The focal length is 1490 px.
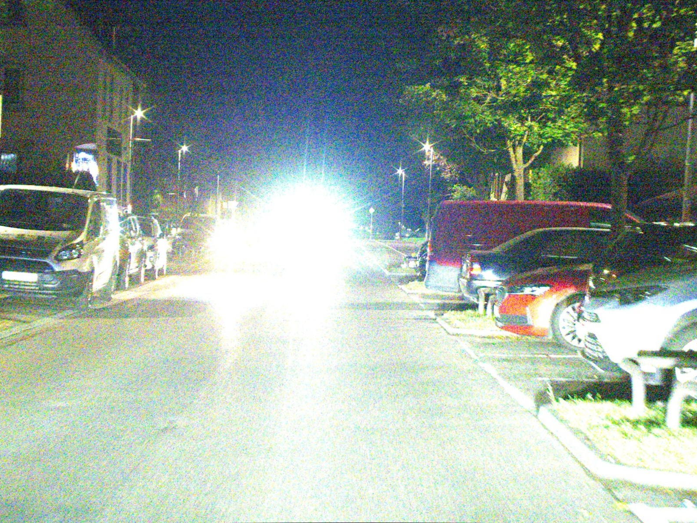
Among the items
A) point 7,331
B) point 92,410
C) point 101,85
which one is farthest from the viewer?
point 101,85

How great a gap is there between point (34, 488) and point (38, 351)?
8.19 meters

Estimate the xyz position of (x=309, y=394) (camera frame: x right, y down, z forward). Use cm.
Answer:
(-33, 114, 1287)

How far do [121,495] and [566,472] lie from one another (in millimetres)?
2606

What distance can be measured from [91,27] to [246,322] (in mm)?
36257

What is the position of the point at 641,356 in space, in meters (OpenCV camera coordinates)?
(2.32, 0.74, 11.81)

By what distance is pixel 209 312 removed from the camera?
77.5ft

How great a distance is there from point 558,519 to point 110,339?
11.2m

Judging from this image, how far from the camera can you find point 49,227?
2367cm

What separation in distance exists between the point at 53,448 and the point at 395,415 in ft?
9.34

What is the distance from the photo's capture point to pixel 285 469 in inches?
354

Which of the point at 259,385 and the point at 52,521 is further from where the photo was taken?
the point at 259,385

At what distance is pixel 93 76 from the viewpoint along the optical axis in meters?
55.7

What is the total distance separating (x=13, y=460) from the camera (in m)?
9.25

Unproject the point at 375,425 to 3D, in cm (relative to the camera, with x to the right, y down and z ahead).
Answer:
(20, 119, 1091)

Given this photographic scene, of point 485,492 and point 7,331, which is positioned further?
point 7,331

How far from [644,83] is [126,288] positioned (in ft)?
40.1

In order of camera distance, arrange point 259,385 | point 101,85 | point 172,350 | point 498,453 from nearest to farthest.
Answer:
point 498,453 < point 259,385 < point 172,350 < point 101,85

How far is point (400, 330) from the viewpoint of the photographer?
20.1 metres

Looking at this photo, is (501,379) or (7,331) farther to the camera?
(7,331)

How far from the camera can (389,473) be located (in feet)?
29.3

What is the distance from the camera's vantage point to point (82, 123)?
55752 millimetres

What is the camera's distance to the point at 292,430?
35.0 feet
